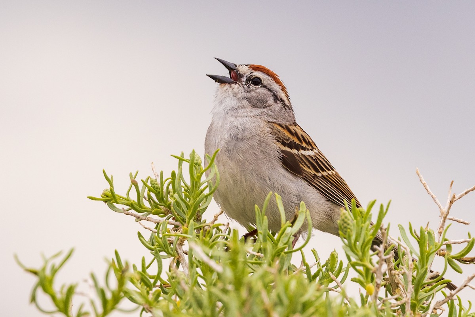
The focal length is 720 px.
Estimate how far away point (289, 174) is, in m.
0.278
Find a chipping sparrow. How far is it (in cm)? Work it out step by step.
Pixel: (269, 153)
Opposite edges: (216, 58), (449, 288)
Apparent size = sqrt((449 - 216)^2 + (288 - 58)^2) = 327 px
Actual size: about 13.0 cm
Depth = focal length * actual size / apparent size = 720 * 13.0 / 327 = 28.6 cm
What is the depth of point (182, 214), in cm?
19.6
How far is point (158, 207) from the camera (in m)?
0.207
